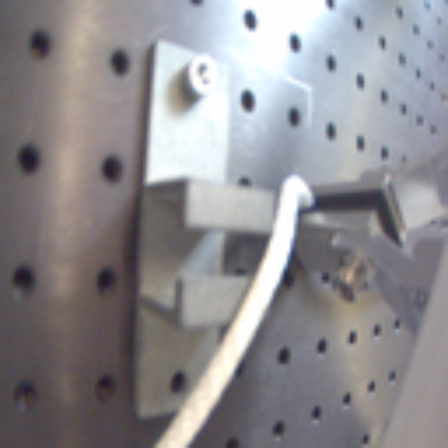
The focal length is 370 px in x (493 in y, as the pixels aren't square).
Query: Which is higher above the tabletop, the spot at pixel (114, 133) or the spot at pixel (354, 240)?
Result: The spot at pixel (354, 240) is higher.
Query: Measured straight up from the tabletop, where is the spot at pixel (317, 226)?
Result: It's 2.4 cm up.
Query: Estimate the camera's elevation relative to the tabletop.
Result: It's 10.4 cm up.
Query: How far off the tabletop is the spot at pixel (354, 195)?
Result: Its height is 3.1 cm.
